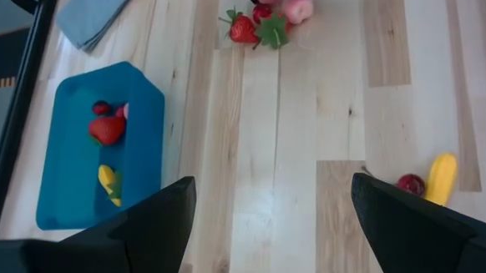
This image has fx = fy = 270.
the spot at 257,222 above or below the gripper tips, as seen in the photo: below
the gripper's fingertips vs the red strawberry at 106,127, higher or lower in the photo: lower
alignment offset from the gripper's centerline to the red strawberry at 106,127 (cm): 19.6 to the left, then 5.0 down
